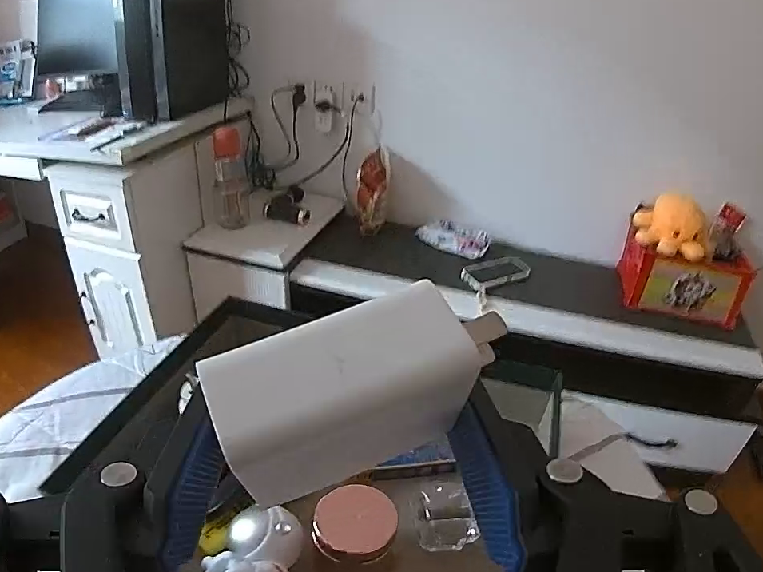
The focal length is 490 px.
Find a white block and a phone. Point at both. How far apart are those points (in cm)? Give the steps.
White block: pixel (308, 406), depth ~ 8.2 cm
Phone: pixel (508, 268), depth ~ 114.9 cm
Gap across the image ~ 42.3 cm
Depth gap = 114.9 - 8.2 = 106.7 cm
Straight-line distance = sqrt(gap across the image**2 + depth gap**2) = sqrt(42.3**2 + 106.7**2) = 114.8 cm
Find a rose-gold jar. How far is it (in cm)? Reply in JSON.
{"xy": [357, 521], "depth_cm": 22.8}
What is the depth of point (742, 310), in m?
1.06
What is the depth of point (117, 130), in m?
1.07
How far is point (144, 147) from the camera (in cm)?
100.6
